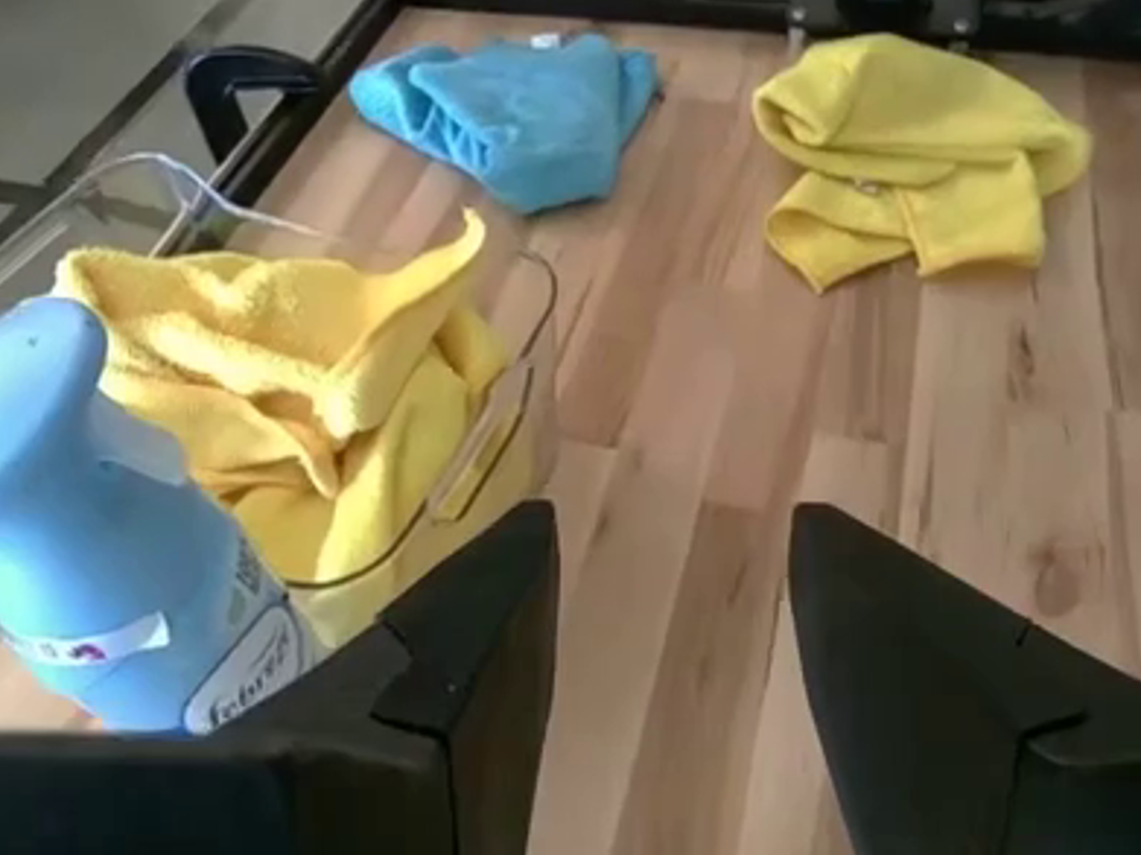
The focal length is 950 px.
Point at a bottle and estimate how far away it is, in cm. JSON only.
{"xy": [141, 611], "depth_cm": 21.6}
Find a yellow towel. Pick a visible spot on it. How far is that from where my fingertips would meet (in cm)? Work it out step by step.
Where the fingertips would meet: at (686, 552), depth ≈ 11.0 cm
Yellow towel: at (938, 150), depth ≈ 54.9 cm
Forward = object depth - fingertip depth = 54.9 - 11.0 = 43.9 cm
Right of the fingertips ≈ 18.8 cm
Down from the fingertips ≈ -15.7 cm
Straight-line distance = √(forward² + right² + down²) = √(43.9² + 18.8² + (-15.7)²) = 50.3 cm
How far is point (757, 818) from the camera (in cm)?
34.5
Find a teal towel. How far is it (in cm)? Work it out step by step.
Location: (517, 112)
Edge pixels: (394, 135), (639, 118)
Size in the image = √((639 - 394)² + (135 - 118)²) = 246 px
Real size ≈ 15.8 cm
Depth = focal length × real size / size in the image = 950 × 15.8 / 246 = 61.0 cm
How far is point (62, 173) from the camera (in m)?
2.194
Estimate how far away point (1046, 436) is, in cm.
44.1
